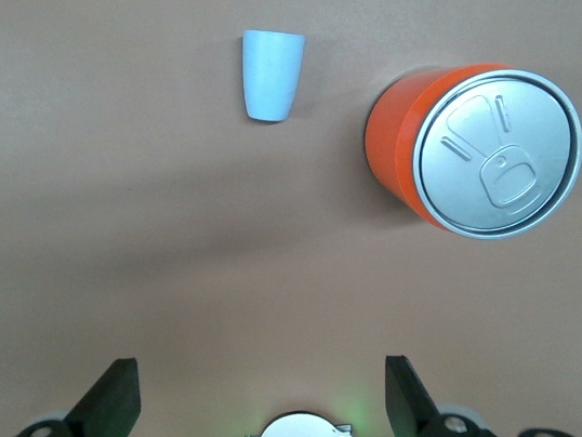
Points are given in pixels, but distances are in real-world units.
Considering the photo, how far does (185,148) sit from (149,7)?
0.189 metres

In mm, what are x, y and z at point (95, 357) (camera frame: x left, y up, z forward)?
(325, -231, 695)

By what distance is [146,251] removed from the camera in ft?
2.101

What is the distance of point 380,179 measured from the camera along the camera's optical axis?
0.566 metres

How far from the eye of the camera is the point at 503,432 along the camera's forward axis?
0.747m

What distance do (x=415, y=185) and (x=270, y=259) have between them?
297 millimetres

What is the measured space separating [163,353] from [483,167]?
563 millimetres

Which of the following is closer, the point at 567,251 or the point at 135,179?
the point at 135,179

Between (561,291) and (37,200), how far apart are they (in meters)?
0.823

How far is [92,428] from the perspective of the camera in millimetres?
117

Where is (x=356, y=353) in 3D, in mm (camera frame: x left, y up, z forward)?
(-108, -223, 697)

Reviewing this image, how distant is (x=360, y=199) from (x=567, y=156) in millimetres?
276

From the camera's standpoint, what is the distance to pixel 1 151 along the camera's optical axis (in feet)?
1.942

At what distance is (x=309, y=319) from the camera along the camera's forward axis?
0.677m

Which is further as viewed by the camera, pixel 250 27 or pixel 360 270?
pixel 360 270

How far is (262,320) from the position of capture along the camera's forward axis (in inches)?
26.67

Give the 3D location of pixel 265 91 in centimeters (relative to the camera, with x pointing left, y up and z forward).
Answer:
(3.2, 16.1, 52.5)

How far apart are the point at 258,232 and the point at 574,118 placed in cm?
41.6

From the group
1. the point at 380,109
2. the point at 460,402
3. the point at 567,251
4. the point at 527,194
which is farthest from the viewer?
the point at 460,402

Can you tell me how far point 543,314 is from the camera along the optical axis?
2.224 ft

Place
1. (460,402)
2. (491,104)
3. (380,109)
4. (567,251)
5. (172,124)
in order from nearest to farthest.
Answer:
1. (491,104)
2. (380,109)
3. (172,124)
4. (567,251)
5. (460,402)

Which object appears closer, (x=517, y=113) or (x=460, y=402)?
(x=517, y=113)

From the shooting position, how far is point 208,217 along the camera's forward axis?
24.62 inches
